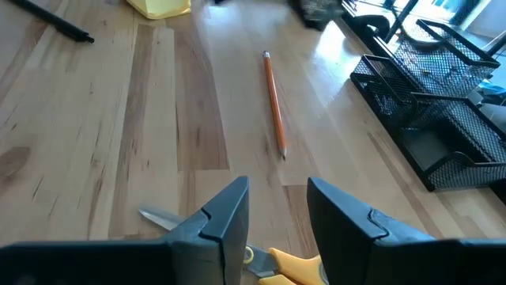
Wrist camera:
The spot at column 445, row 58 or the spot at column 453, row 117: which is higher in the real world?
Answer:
spot at column 445, row 58
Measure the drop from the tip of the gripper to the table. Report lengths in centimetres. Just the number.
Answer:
9.3
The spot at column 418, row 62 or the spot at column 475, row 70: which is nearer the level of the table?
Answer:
spot at column 418, row 62
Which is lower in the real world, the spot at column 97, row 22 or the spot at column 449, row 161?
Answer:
spot at column 97, row 22
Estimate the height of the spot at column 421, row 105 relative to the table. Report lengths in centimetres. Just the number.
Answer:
4.0
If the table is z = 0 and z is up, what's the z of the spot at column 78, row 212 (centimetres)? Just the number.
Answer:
0.0
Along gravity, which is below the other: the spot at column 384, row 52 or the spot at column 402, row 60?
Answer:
spot at column 384, row 52
